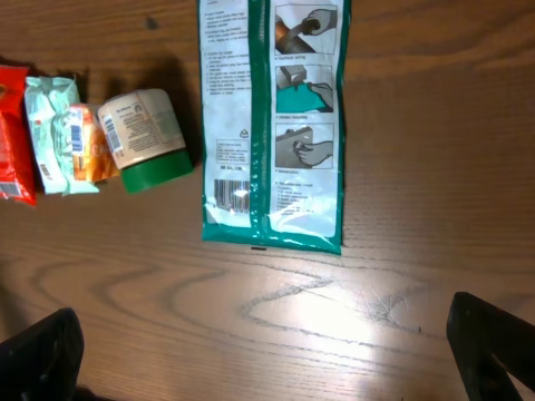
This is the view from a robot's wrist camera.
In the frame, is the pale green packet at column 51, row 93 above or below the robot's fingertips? The pale green packet at column 51, row 93 appears above the robot's fingertips in the frame.
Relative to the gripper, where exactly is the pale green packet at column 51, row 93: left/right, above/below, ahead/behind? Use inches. Go 8.5 inches to the left, 0.6 inches up and 12.5 inches forward.
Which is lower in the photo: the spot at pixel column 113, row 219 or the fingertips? The fingertips are lower in the photo.
